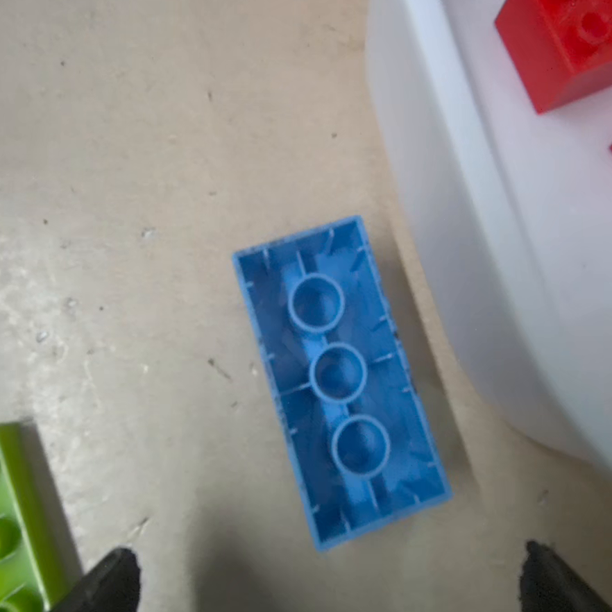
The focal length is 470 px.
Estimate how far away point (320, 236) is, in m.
0.108
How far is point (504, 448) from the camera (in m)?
0.128
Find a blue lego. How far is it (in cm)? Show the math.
Location: (367, 466)
Endpoints: (275, 402), (406, 360)
Size in pixels = sqrt((406 - 275)**2 + (402 - 360)**2) = 138 px
True size ~ 3.0 cm
Distance = focal length * true size / size in pixels = 470 * 3.0 / 138 = 10.2 cm
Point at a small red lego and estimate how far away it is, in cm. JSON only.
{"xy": [603, 10], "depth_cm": 12.9}
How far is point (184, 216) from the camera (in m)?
0.131
